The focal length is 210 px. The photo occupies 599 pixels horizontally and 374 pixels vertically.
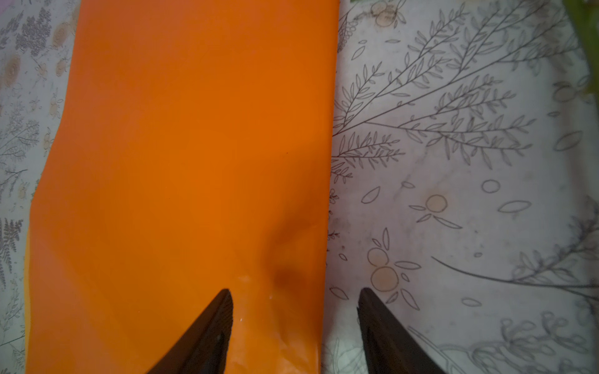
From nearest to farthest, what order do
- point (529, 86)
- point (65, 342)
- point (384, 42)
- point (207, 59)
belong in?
point (529, 86) → point (384, 42) → point (207, 59) → point (65, 342)

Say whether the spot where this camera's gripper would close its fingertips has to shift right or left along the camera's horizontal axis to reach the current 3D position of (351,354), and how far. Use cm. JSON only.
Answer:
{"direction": "right", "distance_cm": 2.9}

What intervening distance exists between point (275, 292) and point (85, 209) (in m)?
0.179

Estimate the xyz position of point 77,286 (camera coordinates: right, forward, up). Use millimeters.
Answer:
(-176, 169, -79)

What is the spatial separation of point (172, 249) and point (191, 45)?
135 mm

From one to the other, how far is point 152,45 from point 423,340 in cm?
25.6

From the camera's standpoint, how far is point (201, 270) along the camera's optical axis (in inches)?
5.06

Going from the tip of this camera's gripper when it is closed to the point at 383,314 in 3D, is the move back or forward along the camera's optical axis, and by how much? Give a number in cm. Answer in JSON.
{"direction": "back", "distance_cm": 1.9}

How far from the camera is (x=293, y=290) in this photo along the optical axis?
110 millimetres

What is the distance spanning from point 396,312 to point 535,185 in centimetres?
7.9

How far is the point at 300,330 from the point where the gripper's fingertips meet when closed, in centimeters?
2.5

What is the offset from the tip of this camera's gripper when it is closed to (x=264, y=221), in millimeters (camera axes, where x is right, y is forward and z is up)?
(-16, 24, 29)

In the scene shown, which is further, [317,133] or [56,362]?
[56,362]

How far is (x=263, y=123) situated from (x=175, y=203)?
0.078 meters

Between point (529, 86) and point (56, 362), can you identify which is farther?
point (56, 362)

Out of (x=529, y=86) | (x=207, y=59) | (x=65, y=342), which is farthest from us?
(x=65, y=342)

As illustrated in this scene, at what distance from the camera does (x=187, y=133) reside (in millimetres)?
143

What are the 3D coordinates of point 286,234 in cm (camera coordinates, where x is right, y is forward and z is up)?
(-0.5, 11.4, -2.7)

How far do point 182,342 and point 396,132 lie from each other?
12.1cm

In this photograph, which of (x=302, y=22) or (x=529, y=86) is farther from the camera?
(x=302, y=22)

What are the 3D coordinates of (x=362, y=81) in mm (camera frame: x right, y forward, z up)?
(37, 117, 53)

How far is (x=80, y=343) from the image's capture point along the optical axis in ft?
0.535

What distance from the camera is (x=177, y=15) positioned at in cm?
16.3

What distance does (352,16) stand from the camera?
0.123 meters

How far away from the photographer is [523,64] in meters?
0.094

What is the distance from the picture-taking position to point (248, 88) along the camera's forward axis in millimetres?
130

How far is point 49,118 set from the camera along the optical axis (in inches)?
8.94
